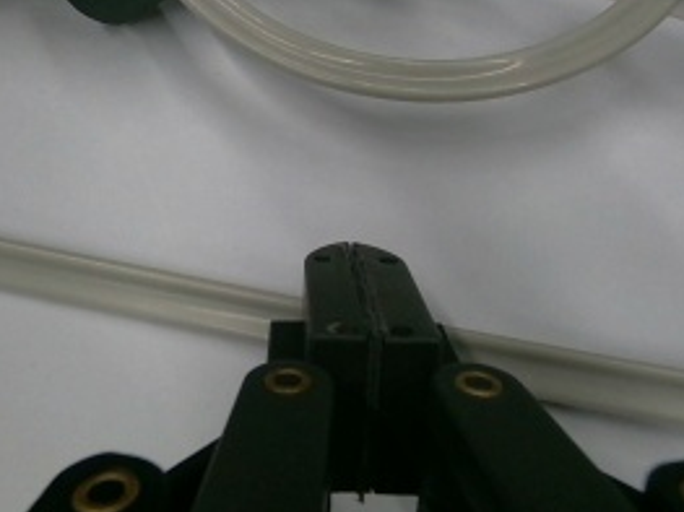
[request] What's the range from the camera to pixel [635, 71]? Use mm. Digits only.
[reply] 149
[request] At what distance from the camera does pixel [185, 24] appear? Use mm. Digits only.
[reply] 146
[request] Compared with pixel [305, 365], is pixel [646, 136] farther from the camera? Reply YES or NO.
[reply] YES
